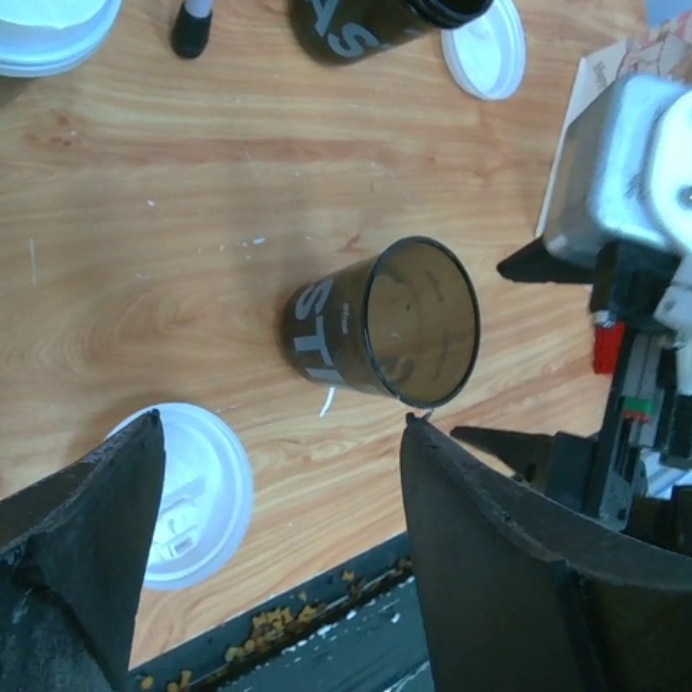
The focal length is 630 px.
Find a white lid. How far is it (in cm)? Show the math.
Position in the image: (206, 482)
Edges: (170, 403), (208, 576)
Size in the image = √((208 − 170)² + (576 − 403)²) = 177 px
Actual size ≈ 9.1 cm
Depth = focal length × actual size / size in the image = 630 × 9.1 / 177 = 32.4 cm
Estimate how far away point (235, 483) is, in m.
0.342
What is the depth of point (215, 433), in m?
0.337
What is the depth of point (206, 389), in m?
0.350
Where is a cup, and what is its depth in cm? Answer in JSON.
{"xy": [364, 325], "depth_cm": 29.9}
